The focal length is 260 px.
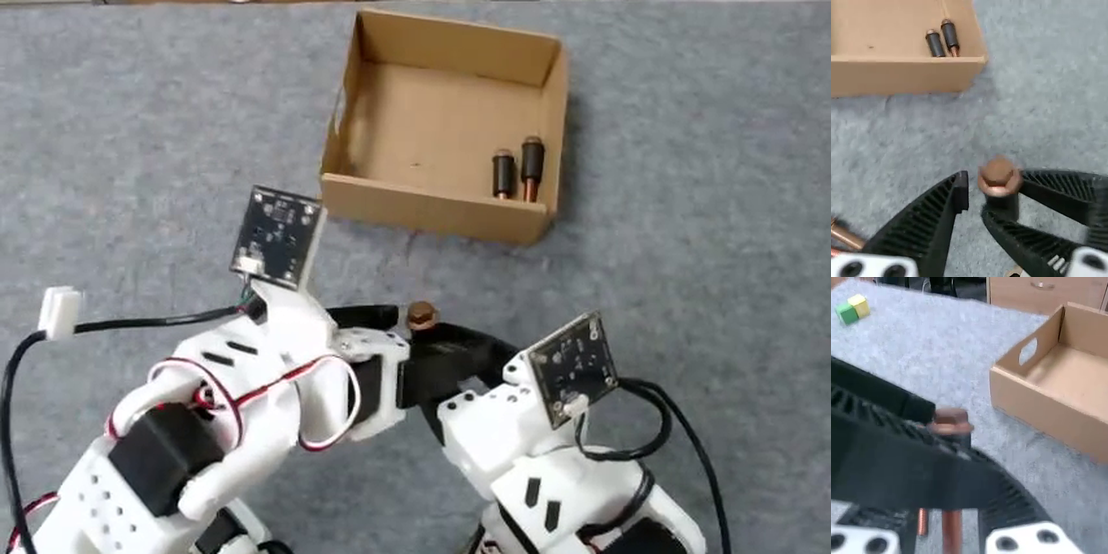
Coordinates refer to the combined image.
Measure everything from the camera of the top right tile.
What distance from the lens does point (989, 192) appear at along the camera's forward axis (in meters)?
0.128

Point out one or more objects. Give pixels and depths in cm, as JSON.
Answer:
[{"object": "dark sleeve", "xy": [1002, 205], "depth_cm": 13.4}]

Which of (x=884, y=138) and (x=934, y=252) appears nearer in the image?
(x=934, y=252)

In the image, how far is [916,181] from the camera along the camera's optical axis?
0.291 meters

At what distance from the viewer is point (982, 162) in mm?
323

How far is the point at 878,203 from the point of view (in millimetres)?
273

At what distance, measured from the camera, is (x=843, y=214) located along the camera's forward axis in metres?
0.261

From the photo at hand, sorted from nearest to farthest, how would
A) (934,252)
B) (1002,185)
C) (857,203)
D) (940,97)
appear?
(934,252)
(1002,185)
(857,203)
(940,97)

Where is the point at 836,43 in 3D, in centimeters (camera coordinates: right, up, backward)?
(-17.0, 12.1, -34.2)

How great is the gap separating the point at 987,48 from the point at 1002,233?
0.355 meters

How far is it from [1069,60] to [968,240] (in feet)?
1.145

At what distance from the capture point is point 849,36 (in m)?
0.350

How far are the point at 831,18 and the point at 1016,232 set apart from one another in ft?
1.230

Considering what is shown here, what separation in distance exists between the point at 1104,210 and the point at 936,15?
37.5 centimetres

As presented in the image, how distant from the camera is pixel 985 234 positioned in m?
0.286

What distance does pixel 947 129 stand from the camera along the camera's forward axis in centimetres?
33.0

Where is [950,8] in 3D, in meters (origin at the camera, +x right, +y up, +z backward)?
(-0.028, 0.189, -0.384)

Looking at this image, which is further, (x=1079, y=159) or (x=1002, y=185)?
(x=1079, y=159)
